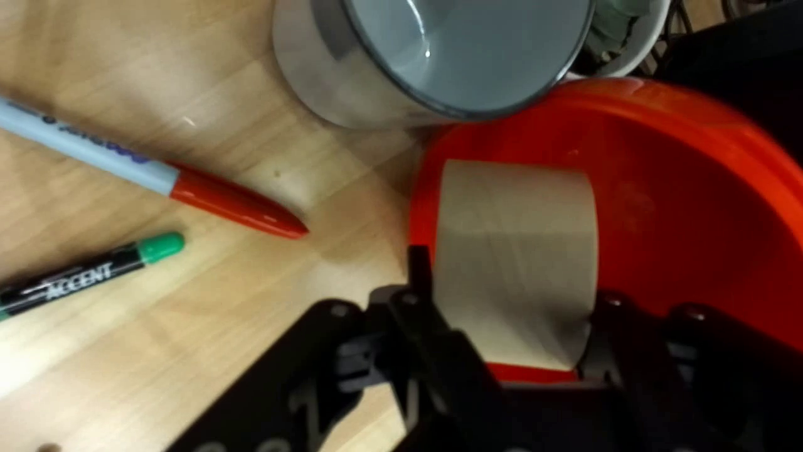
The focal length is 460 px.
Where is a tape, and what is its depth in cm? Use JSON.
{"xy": [515, 258], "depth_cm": 12.4}
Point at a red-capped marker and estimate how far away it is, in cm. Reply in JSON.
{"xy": [238, 203], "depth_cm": 17.6}
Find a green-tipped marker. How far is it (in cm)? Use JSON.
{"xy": [95, 276], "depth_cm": 15.9}
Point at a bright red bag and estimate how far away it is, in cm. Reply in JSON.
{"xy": [678, 188], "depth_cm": 17.7}
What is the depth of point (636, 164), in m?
0.182
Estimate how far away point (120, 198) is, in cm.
17.2
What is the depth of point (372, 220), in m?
0.212
